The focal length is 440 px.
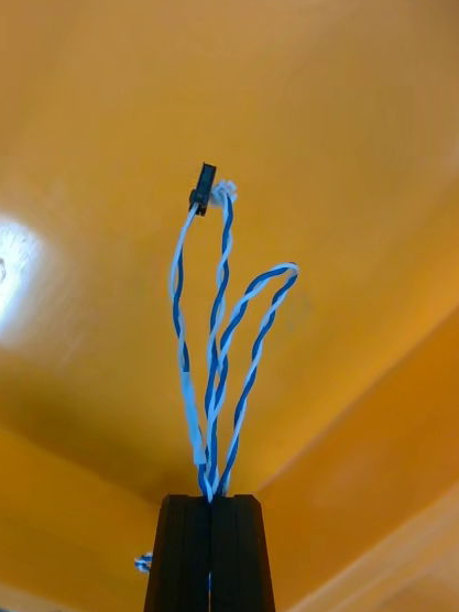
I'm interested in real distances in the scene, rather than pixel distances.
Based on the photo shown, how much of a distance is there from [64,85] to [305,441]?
20.4 centimetres

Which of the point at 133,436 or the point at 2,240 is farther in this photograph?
the point at 133,436

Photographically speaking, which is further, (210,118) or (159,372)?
(159,372)

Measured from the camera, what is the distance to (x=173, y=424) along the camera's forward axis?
22.7 cm

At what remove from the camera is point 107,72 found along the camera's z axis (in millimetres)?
153

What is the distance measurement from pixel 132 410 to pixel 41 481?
0.189 ft

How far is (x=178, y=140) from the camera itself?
0.544 feet

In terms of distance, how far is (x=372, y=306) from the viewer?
0.676ft

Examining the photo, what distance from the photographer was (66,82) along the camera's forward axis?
0.15m

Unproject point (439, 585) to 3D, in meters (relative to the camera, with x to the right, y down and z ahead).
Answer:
(0.143, 0.191, 0.303)

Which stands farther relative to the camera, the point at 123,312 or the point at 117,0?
the point at 123,312

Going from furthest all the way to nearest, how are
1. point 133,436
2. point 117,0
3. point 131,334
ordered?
point 133,436
point 131,334
point 117,0

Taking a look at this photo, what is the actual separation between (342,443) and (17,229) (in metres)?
0.18

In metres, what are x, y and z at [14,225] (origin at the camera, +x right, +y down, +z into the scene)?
(-0.088, -0.033, 0.174)

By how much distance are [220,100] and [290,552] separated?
8.08 inches

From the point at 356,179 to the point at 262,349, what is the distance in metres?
0.09

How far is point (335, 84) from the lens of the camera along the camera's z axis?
6.40 inches

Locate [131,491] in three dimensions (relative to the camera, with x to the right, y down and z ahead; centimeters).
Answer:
(-5.5, 10.5, 24.5)

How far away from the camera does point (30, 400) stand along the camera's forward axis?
21.2 cm

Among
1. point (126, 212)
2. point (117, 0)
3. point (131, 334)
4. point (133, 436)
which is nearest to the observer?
point (117, 0)

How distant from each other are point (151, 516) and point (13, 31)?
0.24m

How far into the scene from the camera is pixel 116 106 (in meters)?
0.16

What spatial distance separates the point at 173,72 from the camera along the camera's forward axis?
15.6 centimetres
